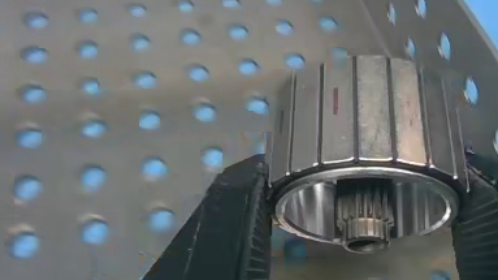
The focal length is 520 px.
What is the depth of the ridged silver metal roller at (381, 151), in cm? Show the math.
Physical size ≈ 3.3 cm
Opposite edges: (270, 168), (460, 139)
Apparent size = √((460 − 270)² + (168 − 139)²) = 192 px
Distance from the camera = focal length × physical size ÷ apparent size = 520 × 3.3 ÷ 192 = 8.9 cm
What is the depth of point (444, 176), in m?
0.081
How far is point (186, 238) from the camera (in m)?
0.072
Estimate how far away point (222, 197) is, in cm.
8.1
